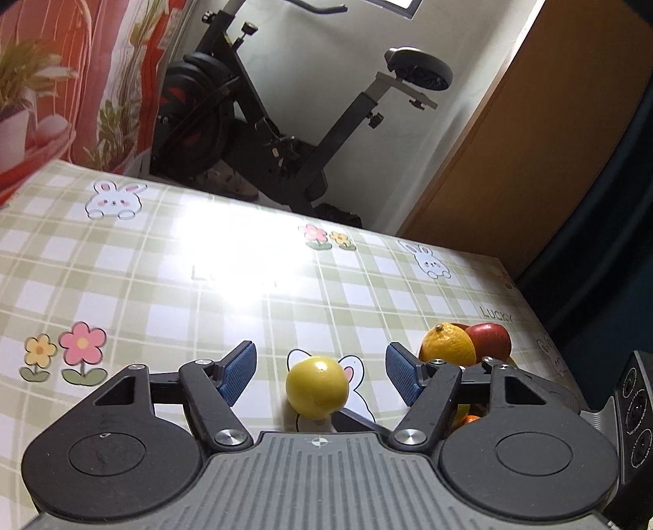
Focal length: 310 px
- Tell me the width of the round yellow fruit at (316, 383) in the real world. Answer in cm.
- 4.4 centimeters.
